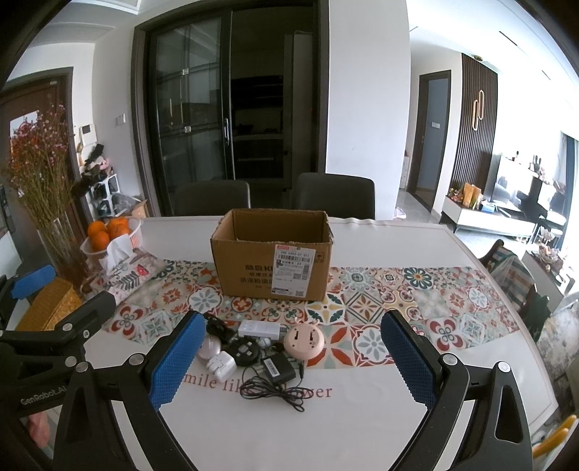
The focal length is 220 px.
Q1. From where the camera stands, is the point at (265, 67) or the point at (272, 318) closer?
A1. I'd say the point at (272, 318).

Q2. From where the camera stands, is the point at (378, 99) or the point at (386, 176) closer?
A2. I'd say the point at (378, 99).

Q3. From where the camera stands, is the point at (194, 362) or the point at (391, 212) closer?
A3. I'd say the point at (194, 362).

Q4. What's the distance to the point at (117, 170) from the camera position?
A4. 1.51 metres or so.

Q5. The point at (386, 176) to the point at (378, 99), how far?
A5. I get 0.61 metres.

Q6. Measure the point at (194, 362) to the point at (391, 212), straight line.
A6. Somewhere around 1.80 metres.

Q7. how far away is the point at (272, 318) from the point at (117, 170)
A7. Around 2.11 metres, point to point.

